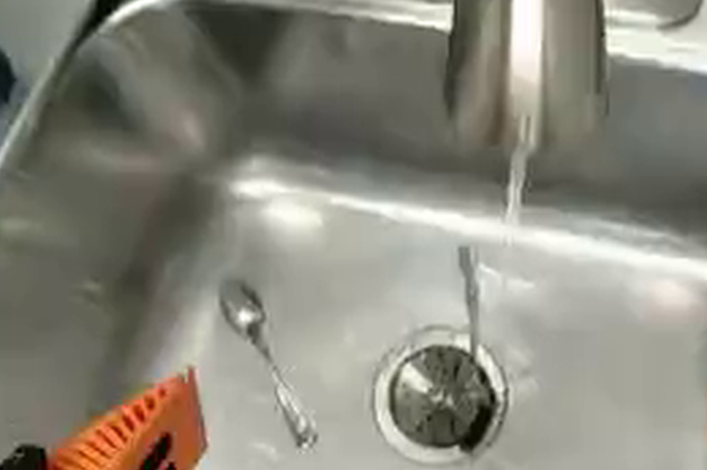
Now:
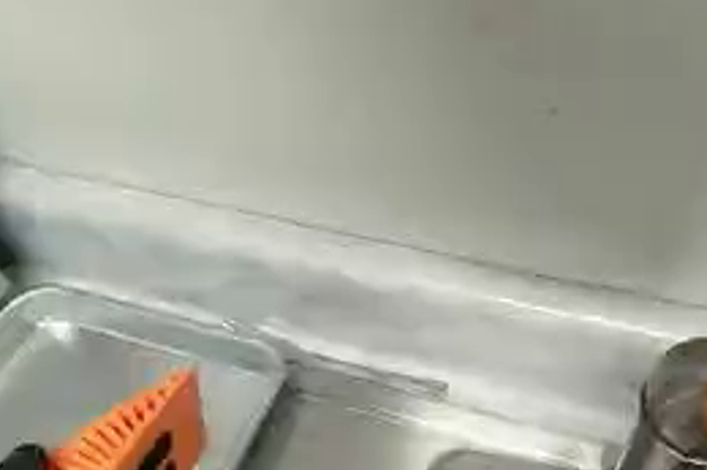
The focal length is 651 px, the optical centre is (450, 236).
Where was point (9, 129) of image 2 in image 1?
out of view
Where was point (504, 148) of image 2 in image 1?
out of view
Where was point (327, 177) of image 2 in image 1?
out of view
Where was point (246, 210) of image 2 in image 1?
out of view
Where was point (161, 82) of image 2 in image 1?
out of view
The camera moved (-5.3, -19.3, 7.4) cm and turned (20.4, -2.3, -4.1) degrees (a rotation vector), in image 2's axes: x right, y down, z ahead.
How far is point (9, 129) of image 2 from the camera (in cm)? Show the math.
In image 1: out of view, so can't triangulate
Depth by eye ≈ 46.5 cm
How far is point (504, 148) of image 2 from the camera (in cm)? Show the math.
In image 1: out of view, so can't triangulate
Depth by eye ≈ 34.2 cm
